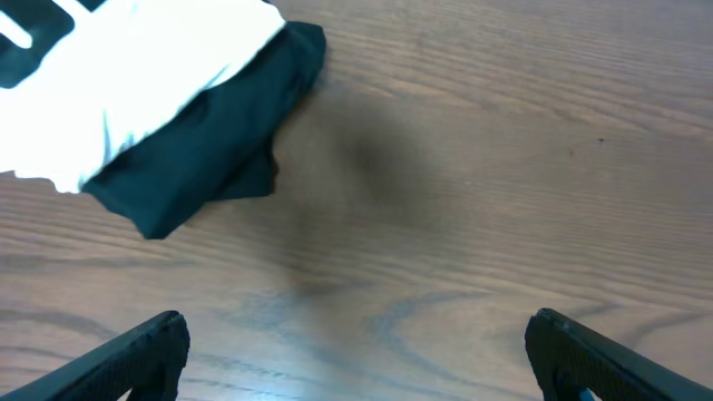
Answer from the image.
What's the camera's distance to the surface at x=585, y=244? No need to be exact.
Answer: 33 centimetres
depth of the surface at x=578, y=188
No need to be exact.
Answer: 34 centimetres
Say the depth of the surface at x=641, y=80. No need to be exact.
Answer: 39 centimetres
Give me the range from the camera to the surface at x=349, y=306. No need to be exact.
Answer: 29 centimetres
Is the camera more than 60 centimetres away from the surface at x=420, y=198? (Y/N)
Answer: N
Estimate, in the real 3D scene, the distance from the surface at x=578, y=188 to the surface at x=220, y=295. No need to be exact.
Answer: 34 centimetres
